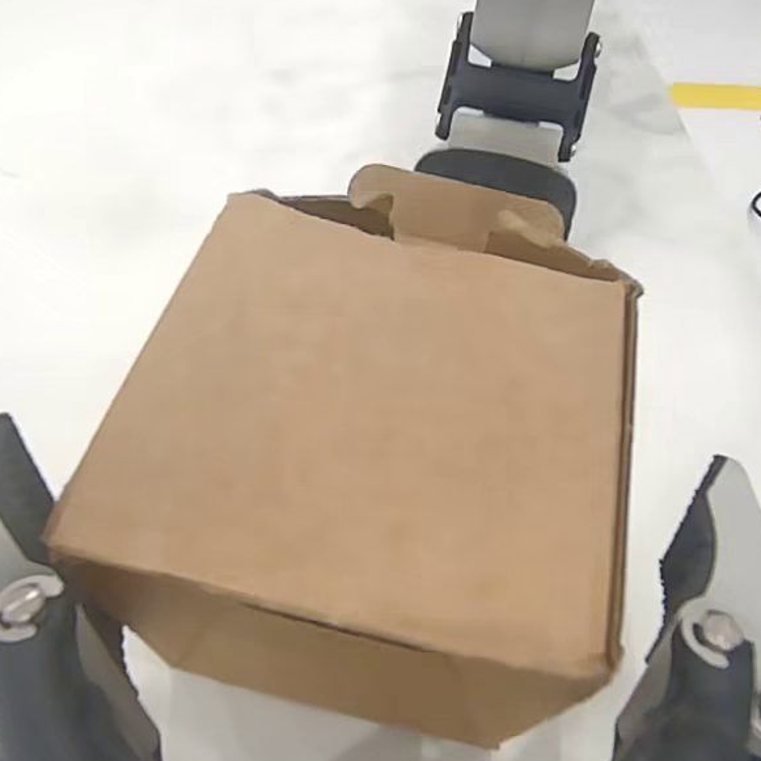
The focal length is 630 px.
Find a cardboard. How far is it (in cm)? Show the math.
Pixel: (349, 486)
Opposite edges: (128, 376), (623, 504)
Span in pixels = sqrt((623 - 128)^2 + (504 - 376)^2) = 511 px
Physical span ≈ 8.5 cm
Depth = focal length * physical span / span in pixels = 630 * 8.5 / 511 = 10.5 cm
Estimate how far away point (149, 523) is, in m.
0.094
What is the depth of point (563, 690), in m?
0.091
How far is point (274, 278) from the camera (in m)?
0.122
